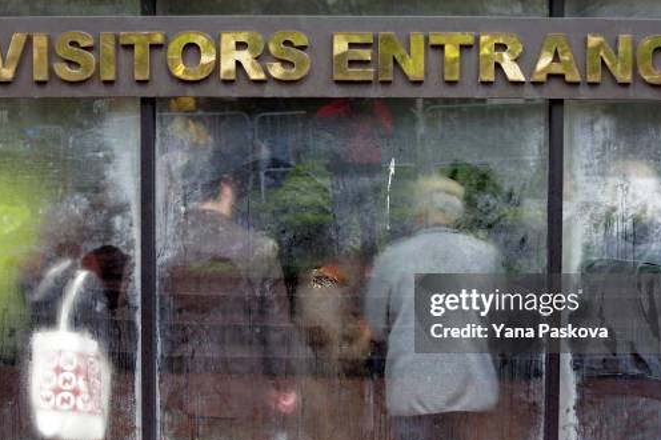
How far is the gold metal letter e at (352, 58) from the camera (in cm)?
438.7
